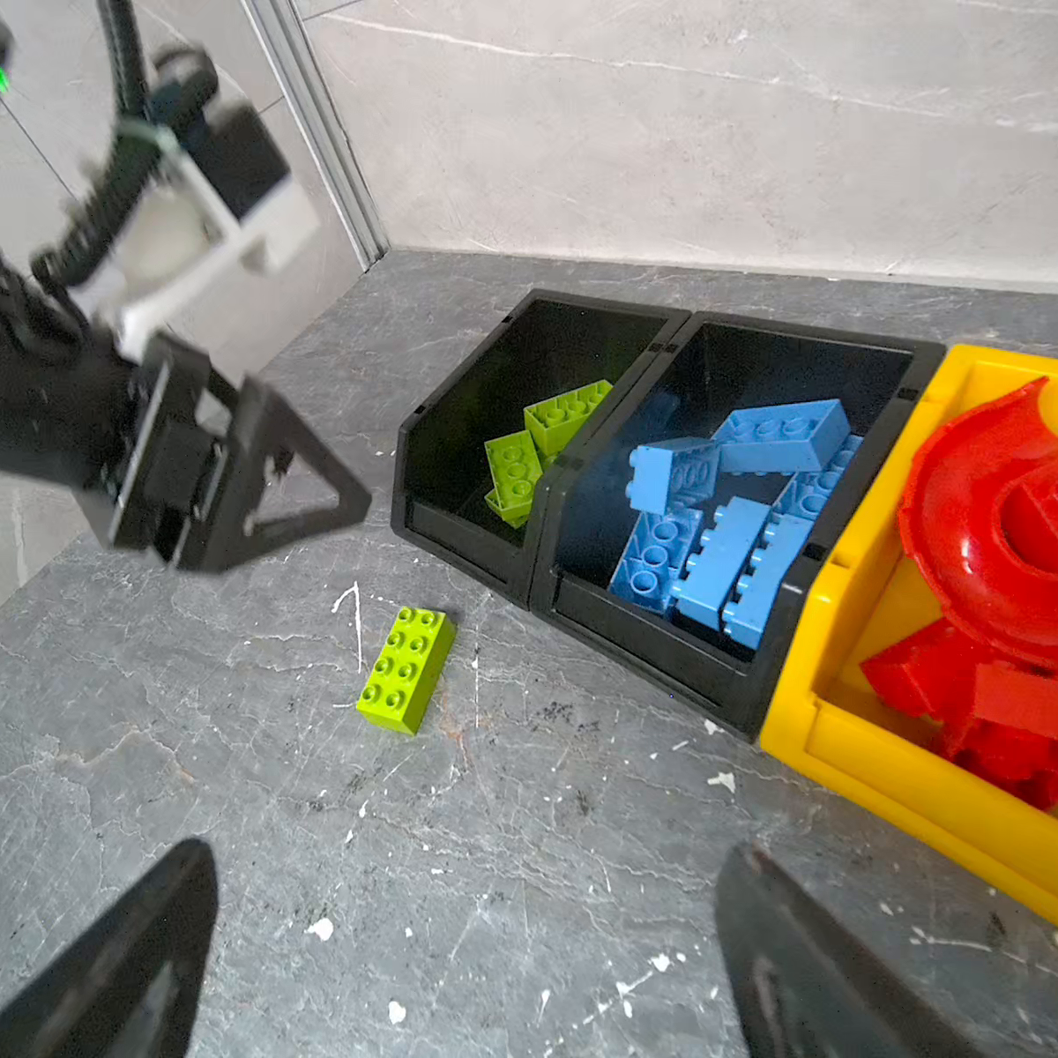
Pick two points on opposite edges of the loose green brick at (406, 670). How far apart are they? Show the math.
True span ≈ 6.7 cm
Edge pixels: (383, 727), (431, 610)
Span in pixels = sqrt((431 - 383)^2 + (727 - 610)^2) = 126 px
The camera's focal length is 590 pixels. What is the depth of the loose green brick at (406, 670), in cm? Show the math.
Distance = focal length * true span / span in pixels = 590 * 6.7 / 126 = 31.4 cm
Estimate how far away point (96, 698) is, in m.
0.44
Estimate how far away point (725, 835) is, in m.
0.25
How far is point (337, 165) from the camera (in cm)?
73.7
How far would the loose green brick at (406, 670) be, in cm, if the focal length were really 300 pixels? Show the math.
Distance = focal length * true span / span in pixels = 300 * 6.7 / 126 = 16.0 cm
